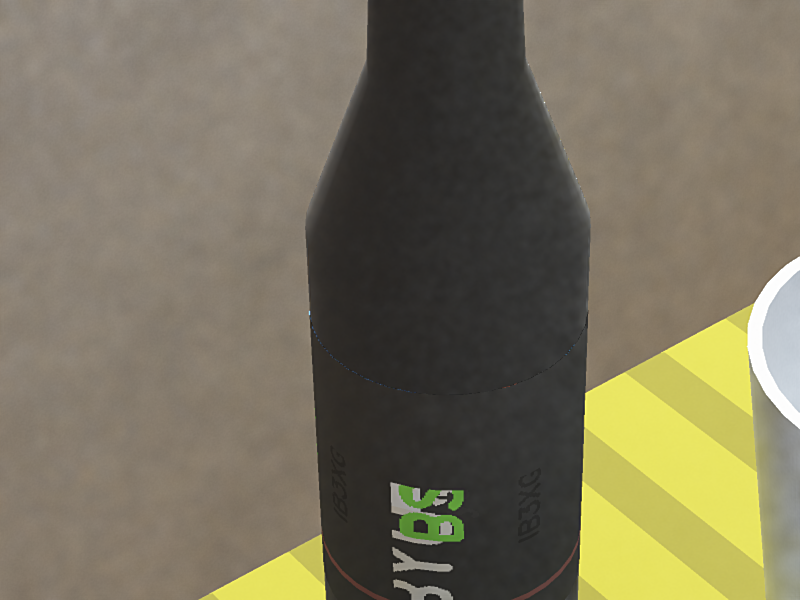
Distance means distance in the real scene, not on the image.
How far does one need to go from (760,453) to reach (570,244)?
0.070 meters

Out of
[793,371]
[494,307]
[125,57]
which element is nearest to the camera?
[494,307]

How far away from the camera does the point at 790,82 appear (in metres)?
1.114

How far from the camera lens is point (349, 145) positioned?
494mm

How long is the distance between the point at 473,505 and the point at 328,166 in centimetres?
8.1

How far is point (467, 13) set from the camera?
1.532 feet

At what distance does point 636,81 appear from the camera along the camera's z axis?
1.045m

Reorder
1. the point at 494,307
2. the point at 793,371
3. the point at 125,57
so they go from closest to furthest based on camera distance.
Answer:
the point at 494,307 → the point at 793,371 → the point at 125,57

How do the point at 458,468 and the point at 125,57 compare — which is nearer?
the point at 458,468

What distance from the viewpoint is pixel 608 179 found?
3.498 ft

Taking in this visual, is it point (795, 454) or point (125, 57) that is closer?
point (795, 454)

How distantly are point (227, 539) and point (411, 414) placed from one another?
1.731 ft

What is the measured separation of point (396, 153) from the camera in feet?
1.588

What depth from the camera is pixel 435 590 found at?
21.30 inches

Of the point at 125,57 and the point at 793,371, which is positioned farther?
the point at 125,57

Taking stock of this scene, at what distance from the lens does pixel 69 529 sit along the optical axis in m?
0.964

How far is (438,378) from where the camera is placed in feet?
1.650

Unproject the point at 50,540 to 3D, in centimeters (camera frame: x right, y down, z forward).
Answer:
(-13.7, 9.4, 96.0)

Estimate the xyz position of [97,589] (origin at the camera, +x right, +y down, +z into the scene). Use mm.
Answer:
(-122, 117, 992)

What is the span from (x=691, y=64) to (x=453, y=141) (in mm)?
598

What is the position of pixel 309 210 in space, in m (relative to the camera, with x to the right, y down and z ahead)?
(-0.019, -0.019, 0.514)

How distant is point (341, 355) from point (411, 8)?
0.270 feet

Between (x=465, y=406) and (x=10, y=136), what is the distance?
0.379 m
